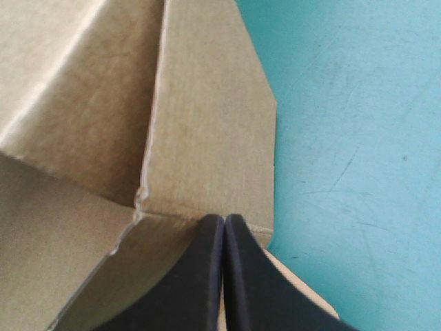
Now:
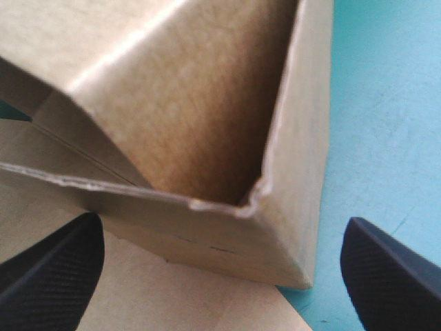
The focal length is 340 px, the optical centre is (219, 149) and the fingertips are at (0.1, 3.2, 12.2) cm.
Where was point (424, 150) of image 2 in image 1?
[362, 93]
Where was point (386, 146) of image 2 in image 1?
[328, 95]
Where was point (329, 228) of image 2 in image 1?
[287, 179]
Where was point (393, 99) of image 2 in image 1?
[329, 48]
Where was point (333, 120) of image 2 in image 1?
[279, 78]
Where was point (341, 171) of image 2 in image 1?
[292, 125]
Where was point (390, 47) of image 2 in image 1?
out of view
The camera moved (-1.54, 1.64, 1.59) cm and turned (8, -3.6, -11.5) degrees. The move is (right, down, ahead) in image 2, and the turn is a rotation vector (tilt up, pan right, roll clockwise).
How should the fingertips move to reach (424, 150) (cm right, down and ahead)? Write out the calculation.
In image 1: (362, 93)
Lens distortion: small
With the camera's turn undone = (362, 93) rotated by (-8, 3.6, 11.5) degrees = (390, 172)
Parallax in x = 390 − 424 = -34 px
Pixels from centre = 390 − 219 = 171 px
Depth = (focal length × move right − pixels from centre × move ahead) / parallax = (340 × (-1.54) − 171 × 1.59) / (-34) = (-523.6 − 271.89) / (-34) = -795.49 / (-34) = 23.4 cm
Right of the camera ≈ 13.9 cm
Down from the camera ≈ 0.1 cm
From the fingertips = (right, down, depth) − fingertips = (13.9, 0.1, 23.4) − (0.1, 3.2, 12.2) = (13.8, -3.1, 11.2) cm
Between the fingers? no
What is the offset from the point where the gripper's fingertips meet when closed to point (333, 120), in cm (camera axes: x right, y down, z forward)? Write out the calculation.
In image 1: (279, 78)
Lens distortion: small
With the camera's turn undone = (279, 78) rotated by (-8, 3.6, 11.5) degrees = (308, 141)
Parallax in x = 308 − 333 = -25 px
Pixels from centre = 308 − 219 = 89 px
Depth = (focal length × move right − pixels from centre × move ahead) / parallax = (340 × (-1.54) − 89 × 1.59) / (-25) = (-523.6 − 141.51) / (-25) = -665.11 / (-25) = 26.6 cm
Right of the camera = (x − centre x) × depth / focal length = (333 − 219) × 26.6 / 340 = 8.9 cm
Down from the camera = (y − centre y) × depth / focal length = (120 − 149) × 26.6 / 340 = -2.3 cm
From the fingertips = (right, down, depth) − fingertips = (8.9, -2.3, 26.6) − (0.1, 3.2, 12.2) = (8.8, -5.5, 14.4) cm
Between the fingers? no
